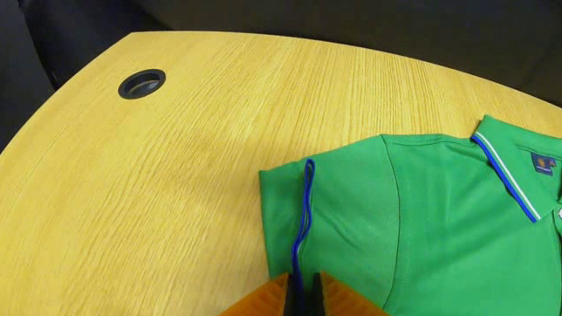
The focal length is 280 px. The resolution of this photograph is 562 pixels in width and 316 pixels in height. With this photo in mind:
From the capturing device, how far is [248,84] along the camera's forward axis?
248 mm

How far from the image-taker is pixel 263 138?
7.91 inches

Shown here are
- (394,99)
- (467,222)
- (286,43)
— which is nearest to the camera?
(467,222)

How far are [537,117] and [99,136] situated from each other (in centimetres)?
47.0

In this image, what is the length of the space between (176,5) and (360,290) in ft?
1.342

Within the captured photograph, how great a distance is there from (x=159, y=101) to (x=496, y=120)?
12.48 inches

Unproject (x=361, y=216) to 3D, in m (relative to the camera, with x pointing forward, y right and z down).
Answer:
(0.154, 0.046, 0.039)

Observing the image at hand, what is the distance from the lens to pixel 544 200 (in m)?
0.149

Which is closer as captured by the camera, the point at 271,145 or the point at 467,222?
the point at 467,222

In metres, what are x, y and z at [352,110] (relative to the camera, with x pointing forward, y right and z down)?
(0.223, 0.058, -0.045)

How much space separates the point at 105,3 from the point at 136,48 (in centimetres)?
14.2

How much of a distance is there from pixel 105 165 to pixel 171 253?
10.0 centimetres

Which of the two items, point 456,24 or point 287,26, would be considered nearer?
point 456,24

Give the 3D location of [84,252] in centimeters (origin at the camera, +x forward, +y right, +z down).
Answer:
(13.5, -12.7, 6.5)

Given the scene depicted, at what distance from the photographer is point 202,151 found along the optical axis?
0.192 metres

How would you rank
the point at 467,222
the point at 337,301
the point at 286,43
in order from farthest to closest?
the point at 286,43 > the point at 467,222 > the point at 337,301

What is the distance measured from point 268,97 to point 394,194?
137 mm

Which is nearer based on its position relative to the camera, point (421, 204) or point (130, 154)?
point (421, 204)

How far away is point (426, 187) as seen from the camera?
0.167 m

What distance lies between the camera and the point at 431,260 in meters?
0.133

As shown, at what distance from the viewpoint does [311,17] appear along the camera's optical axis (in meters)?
0.293

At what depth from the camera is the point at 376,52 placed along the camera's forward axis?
0.295 metres

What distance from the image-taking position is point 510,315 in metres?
0.098
